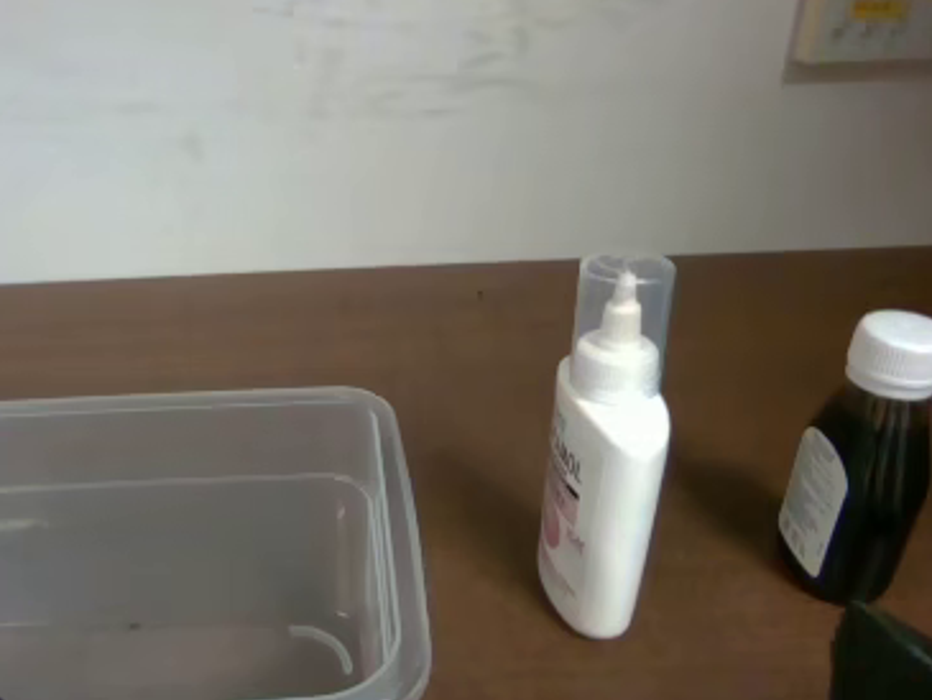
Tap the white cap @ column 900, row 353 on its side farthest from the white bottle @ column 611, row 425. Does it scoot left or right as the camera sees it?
left
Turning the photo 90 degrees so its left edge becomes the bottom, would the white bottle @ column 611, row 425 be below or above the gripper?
above
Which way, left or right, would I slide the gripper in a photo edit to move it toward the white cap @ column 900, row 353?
right
